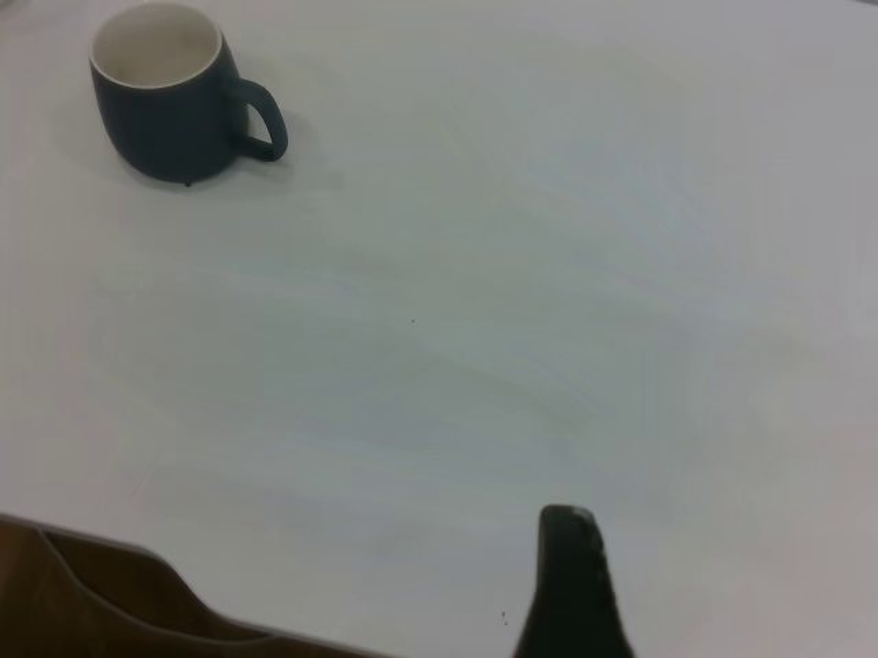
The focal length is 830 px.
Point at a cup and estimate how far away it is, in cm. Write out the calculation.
Pixel: (172, 92)
Edge pixels: (101, 111), (237, 74)
Size in the image = √((237 - 101)² + (111 - 74)²) = 141 px
True size ≈ 8.9 cm
Distance from the camera = focal length · true size / size in the image = 830 · 8.9 / 141 = 52.4 cm
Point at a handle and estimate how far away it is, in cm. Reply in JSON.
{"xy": [254, 95], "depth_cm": 52.8}
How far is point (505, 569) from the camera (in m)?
0.456
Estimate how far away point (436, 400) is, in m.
0.505
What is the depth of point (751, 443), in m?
0.495
